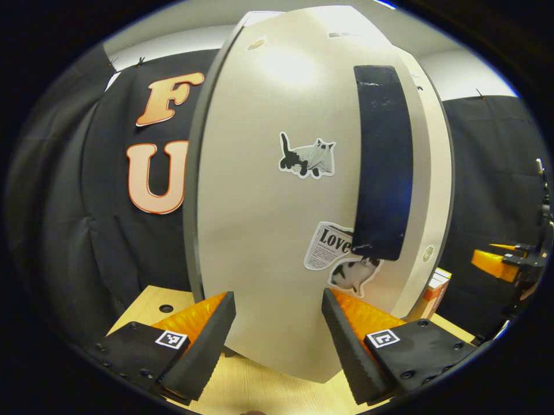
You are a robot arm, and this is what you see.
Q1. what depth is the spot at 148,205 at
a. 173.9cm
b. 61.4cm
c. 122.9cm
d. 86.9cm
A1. b

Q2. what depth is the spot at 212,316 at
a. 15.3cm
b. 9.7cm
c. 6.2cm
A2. b

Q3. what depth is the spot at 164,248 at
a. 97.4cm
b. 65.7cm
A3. b

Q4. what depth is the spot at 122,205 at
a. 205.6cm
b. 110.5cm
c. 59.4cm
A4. c

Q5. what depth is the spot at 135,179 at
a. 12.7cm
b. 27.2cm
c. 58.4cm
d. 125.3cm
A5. c

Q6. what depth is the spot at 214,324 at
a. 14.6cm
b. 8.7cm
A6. b

